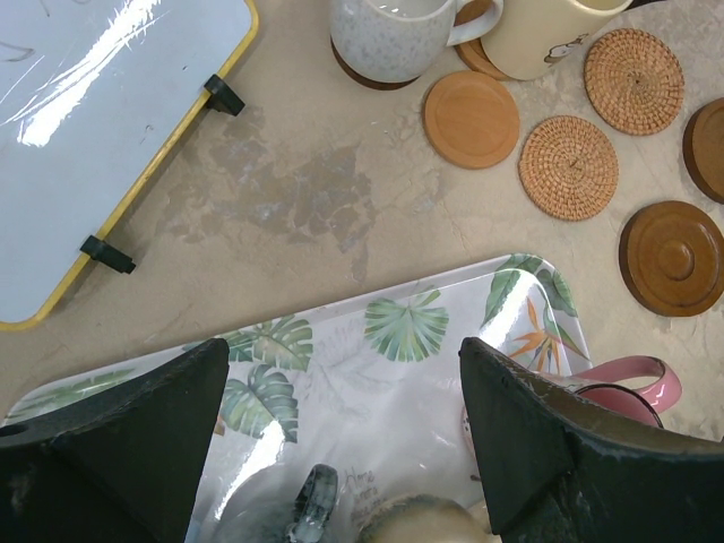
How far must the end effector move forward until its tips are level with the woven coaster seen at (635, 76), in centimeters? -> 34.5
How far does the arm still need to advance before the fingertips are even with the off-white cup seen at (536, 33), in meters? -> 0.305
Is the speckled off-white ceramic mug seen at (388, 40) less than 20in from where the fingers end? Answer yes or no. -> yes
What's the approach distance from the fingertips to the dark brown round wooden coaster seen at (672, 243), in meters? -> 0.214
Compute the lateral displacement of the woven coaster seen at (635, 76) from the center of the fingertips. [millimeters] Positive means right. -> 271
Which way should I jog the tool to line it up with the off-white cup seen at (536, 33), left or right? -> right
